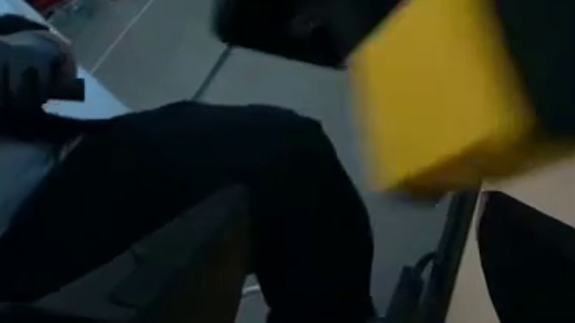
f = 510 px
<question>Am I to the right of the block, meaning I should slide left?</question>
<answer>no</answer>
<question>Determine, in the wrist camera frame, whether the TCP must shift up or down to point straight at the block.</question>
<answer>Should be up.</answer>
